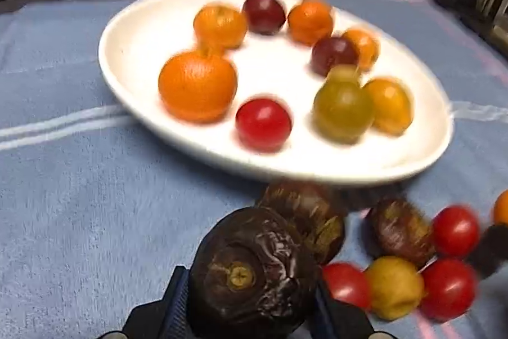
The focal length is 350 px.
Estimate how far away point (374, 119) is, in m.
0.217
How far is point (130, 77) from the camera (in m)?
0.204
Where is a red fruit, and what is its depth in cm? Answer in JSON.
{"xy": [449, 281], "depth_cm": 13.5}
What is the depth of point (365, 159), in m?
0.204
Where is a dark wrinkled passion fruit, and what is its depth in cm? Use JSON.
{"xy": [252, 273], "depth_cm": 10.1}
